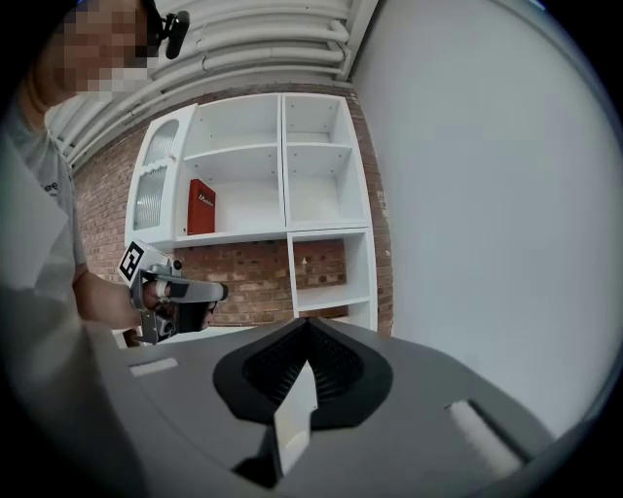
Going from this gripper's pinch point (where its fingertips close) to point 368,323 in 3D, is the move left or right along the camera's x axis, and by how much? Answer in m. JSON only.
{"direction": "right", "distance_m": 0.223}

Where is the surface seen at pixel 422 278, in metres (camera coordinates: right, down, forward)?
(0.531, 0.152, 0.596)

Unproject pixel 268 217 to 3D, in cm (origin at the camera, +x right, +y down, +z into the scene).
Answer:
(-21.2, -14.4, 69.0)

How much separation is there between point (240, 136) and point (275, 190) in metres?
0.412

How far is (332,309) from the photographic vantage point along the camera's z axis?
0.764 meters

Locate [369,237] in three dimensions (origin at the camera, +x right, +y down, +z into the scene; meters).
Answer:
(0.202, -0.032, 0.495)

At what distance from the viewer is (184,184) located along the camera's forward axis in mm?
443

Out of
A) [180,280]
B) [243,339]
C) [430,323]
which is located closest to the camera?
[243,339]

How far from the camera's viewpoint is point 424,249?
579mm

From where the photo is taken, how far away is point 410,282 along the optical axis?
690 mm

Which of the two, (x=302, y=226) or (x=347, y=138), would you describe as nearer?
(x=302, y=226)

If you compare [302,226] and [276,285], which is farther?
[276,285]

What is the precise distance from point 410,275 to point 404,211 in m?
0.344

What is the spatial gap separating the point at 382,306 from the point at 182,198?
3.806 feet

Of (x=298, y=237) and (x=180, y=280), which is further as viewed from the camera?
(x=298, y=237)

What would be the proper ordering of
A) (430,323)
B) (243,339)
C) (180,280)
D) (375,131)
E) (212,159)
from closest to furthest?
(243,339), (180,280), (212,159), (430,323), (375,131)

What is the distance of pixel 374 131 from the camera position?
2.652 ft

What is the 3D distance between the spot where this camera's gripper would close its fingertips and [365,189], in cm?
51.8

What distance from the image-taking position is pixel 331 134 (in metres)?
0.705

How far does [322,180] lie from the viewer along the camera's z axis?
0.734m

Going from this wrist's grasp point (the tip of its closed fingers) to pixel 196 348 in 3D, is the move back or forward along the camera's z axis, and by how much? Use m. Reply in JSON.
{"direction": "back", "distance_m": 0.057}

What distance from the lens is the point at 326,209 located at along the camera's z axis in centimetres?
73.3

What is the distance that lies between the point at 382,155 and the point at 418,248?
0.621 m

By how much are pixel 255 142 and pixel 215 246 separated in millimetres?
616

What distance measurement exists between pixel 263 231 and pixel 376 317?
503 millimetres

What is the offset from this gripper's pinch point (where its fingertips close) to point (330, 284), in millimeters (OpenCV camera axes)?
(110, 154, 684)

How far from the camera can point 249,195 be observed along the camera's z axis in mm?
681
